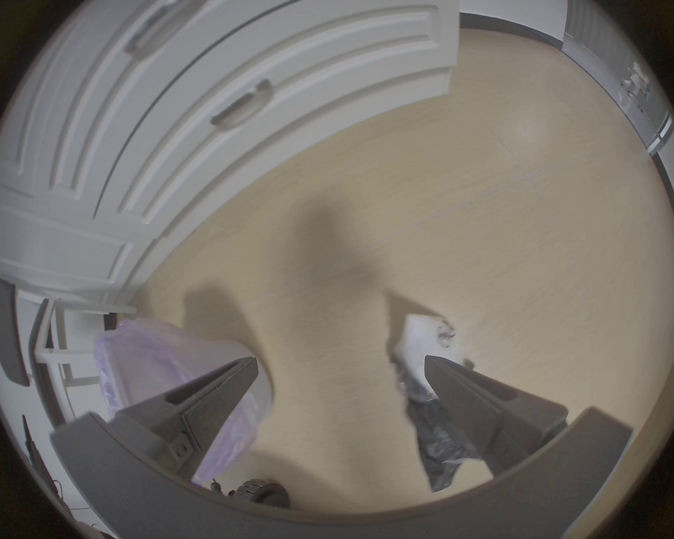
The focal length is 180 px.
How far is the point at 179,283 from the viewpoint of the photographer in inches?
16.19

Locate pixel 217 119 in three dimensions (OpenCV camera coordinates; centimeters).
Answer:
(-18.8, -23.5, 20.1)

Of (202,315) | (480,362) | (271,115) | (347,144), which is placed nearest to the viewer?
(480,362)

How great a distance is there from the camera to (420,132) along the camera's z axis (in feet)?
0.910

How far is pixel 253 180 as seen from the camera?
36.3 cm

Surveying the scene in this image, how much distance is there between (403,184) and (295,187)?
20.2 centimetres

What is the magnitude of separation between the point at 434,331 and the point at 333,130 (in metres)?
0.391

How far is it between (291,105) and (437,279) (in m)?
0.358

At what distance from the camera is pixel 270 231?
1.096 ft

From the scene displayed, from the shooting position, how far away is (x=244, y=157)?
0.963 ft

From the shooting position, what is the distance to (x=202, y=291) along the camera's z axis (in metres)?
0.374

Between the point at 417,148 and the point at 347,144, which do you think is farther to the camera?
the point at 347,144

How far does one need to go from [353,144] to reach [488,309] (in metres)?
0.365

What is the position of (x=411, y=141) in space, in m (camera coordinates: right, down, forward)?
(0.137, -0.237, 0.280)

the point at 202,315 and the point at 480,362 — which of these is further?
the point at 202,315

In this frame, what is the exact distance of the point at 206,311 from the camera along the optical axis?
36.2 centimetres

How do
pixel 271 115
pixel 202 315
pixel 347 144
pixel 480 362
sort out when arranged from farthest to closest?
pixel 202 315
pixel 347 144
pixel 271 115
pixel 480 362

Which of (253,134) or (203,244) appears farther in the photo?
(203,244)

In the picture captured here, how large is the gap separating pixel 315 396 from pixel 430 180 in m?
0.401

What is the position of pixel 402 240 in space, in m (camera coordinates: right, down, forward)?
(0.097, -0.044, 0.260)

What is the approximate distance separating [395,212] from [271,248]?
0.227 metres

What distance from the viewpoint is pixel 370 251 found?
0.891 feet

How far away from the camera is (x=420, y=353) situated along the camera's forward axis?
0.545ft
